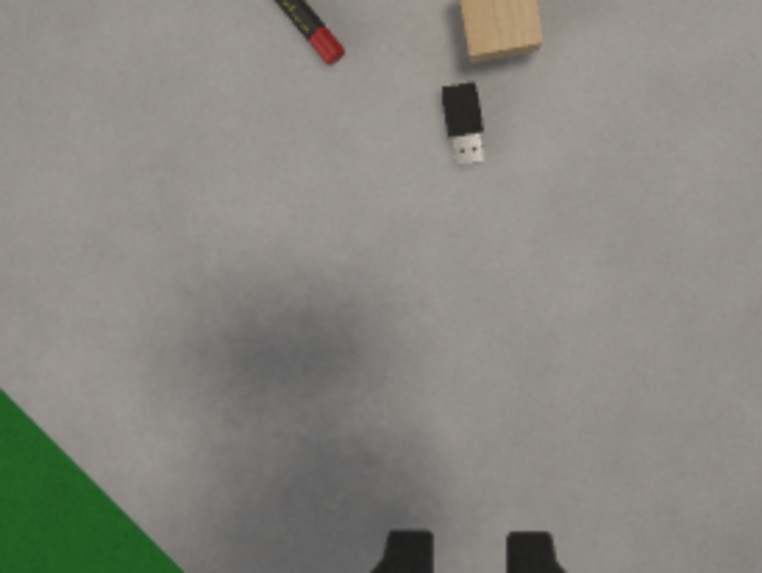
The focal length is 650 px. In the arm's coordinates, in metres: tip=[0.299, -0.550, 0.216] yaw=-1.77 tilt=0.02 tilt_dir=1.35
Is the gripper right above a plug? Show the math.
Plug: pixel (463, 120)
Going straight down, the gripper lands at: (480, 291)
Error right in the picture ~ -0.008 m
Error up in the picture ~ 0.076 m
Picture right, in the arm's axes = (cos(yaw), sin(yaw)) = (cos(-1.77), sin(-1.77)) = (-0.198, -0.980)
Picture up, in the arm's axes = (-sin(yaw), cos(yaw)) = (0.980, -0.198)
Move = error right * picture right + error up * picture up = -0.008 * (-0.198, -0.980) + 0.076 * (0.980, -0.198) = (0.076, -0.007) m
Goal = tip + move = (0.299, -0.550) + (0.076, -0.007) = (0.375, -0.557) m
Distance to move = sqrt(0.076**2 + (-0.007)**2) = 0.076 m
Lined up (within 0.02 m)? 0.076 >= 0.02, so no
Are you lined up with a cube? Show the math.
Cube: pixel (501, 15)
Going straight down, the gripper lands at: (480, 291)
Error right in the picture ~ 0.006 m
Error up in the picture ~ 0.116 m
Picture right, in the arm's axes = (cos(yaw), sin(yaw)) = (cos(-1.77), sin(-1.77)) = (-0.198, -0.980)
Picture up, in the arm's axes = (-sin(yaw), cos(yaw)) = (0.980, -0.198)
Move = error right * picture right + error up * picture up = 0.006 * (-0.198, -0.980) + 0.116 * (0.980, -0.198) = (0.112, -0.029) m
Goal = tip + move = (0.299, -0.550) + (0.112, -0.029) = (0.411, -0.579) m
Distance to move = sqrt(0.112**2 + (-0.029)**2) = 0.116 m
Lined up (within 0.02 m)? 0.116 >= 0.02, so no
